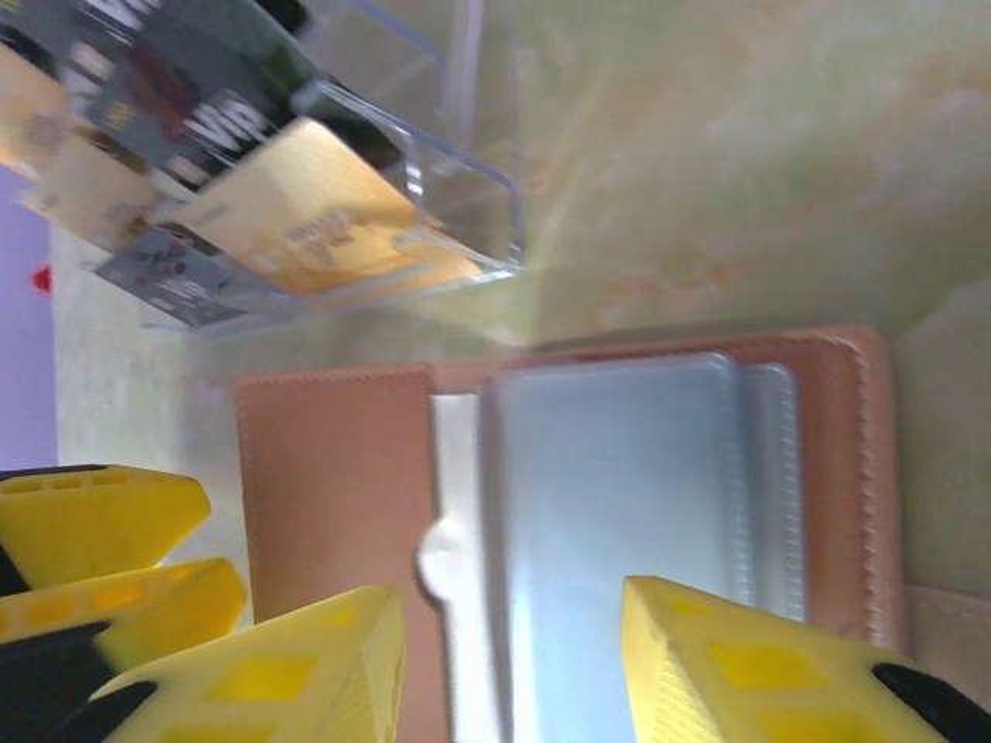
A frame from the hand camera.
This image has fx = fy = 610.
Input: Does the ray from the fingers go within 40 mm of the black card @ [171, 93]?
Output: no
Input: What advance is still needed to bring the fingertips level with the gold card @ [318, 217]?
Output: 0.087 m
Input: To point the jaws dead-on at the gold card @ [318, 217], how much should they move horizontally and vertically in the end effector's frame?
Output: 0.048 m left and 0.044 m up
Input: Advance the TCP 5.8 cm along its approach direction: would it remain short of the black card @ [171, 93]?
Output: yes
